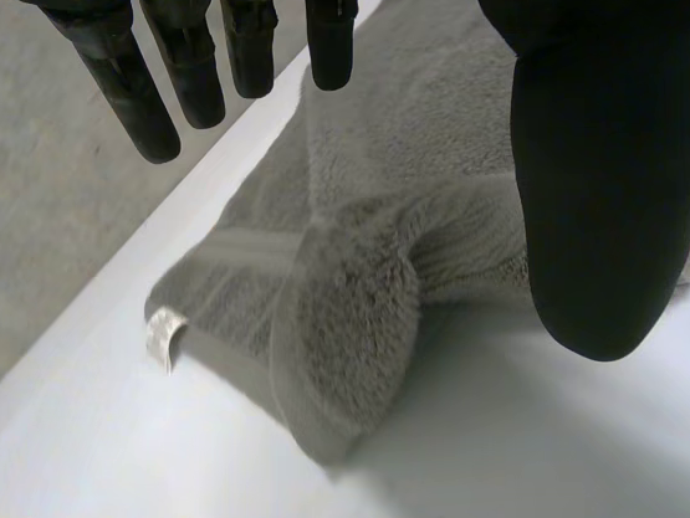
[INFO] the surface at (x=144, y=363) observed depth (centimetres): 36.6
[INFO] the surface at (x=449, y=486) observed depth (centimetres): 16.6
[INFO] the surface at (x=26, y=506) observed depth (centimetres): 34.1
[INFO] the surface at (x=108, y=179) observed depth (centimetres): 62.3
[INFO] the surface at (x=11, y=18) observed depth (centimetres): 53.6
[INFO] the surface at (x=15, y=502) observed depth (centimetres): 35.6
